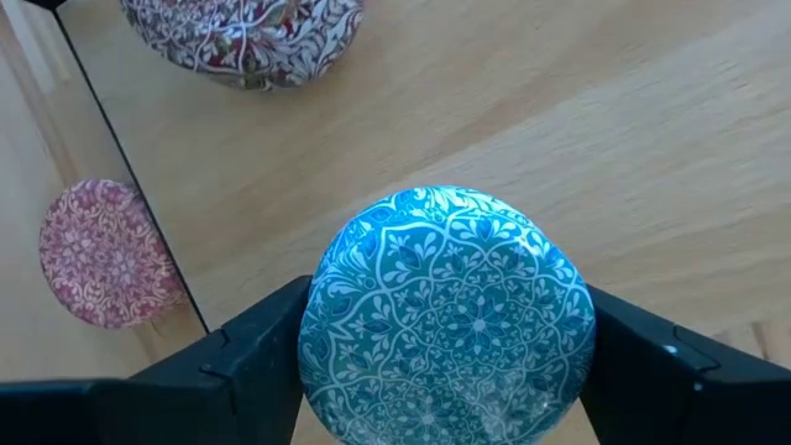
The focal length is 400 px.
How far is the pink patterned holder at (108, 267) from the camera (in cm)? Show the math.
Actual span ≈ 6.0 cm
Opposite edges: (69, 188), (135, 324)
Apparent span = √((135 − 69)² + (324 − 188)²) = 151 px
Depth = focal length × actual span ÷ apparent span = 400 × 6.0 ÷ 151 = 15.9 cm
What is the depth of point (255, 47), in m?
0.09
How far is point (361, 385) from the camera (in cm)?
8.0
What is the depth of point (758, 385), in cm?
5.4
